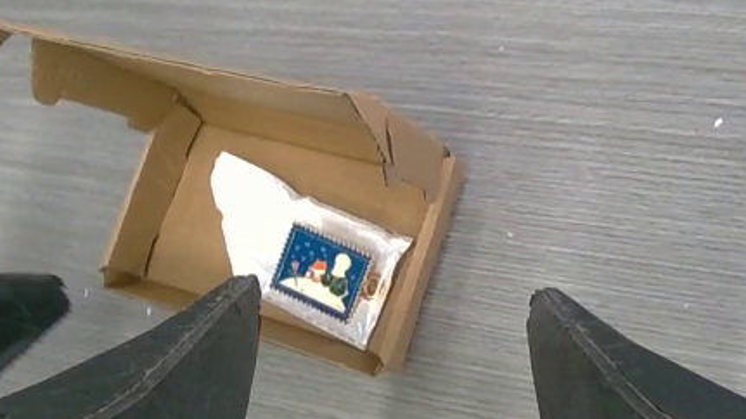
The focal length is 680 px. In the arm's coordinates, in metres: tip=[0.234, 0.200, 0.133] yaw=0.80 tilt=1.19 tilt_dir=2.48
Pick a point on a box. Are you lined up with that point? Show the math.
Box: at (350, 153)
Going straight down, the gripper lands at: (478, 354)
Error right in the image ~ -0.050 m
Error up in the image ~ 0.085 m
Image right, in the arm's axes = (cos(yaw), sin(yaw)) = (cos(0.80), sin(0.80)) = (0.697, 0.717)
Image up, in the arm's axes = (-sin(yaw), cos(yaw)) = (-0.717, 0.697)
Move = error right * image right + error up * image up = -0.050 * (0.697, 0.717) + 0.085 * (-0.717, 0.697) = (-0.096, 0.023) m
Goal = tip + move = (0.234, 0.200) + (-0.096, 0.023) = (0.138, 0.223) m
Length of the move = sqrt((-0.096)**2 + 0.023**2) = 0.099 m
Lined up (within 0.02 m)? 0.099 >= 0.02, so no
